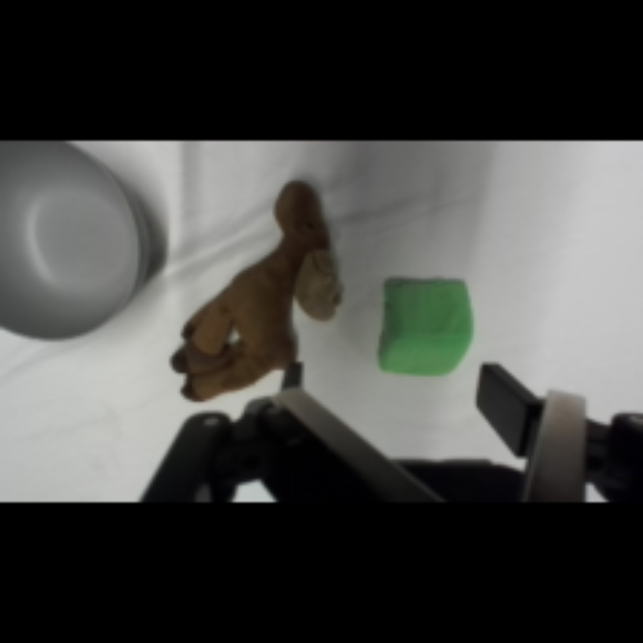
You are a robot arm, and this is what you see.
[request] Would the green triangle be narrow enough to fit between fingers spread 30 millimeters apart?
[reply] no
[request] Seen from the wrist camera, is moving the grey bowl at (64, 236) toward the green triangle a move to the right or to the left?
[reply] right
